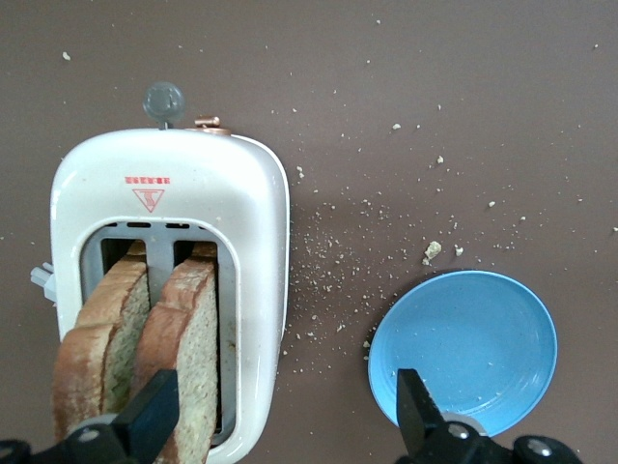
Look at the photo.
| distance camera to the spot at pixel [182, 170] | 201 millimetres. |
| distance the spot at pixel [552, 277] to the spot at pixel [590, 40] | 231 millimetres. |
| farther one between the spot at pixel [228, 420] and the spot at pixel [590, 40] | The spot at pixel [590, 40]. |
| depth of the spot at pixel [25, 305] | 382 millimetres. |
| greater camera distance (the spot at pixel [213, 212], the spot at pixel [404, 264]) | The spot at pixel [404, 264]. |
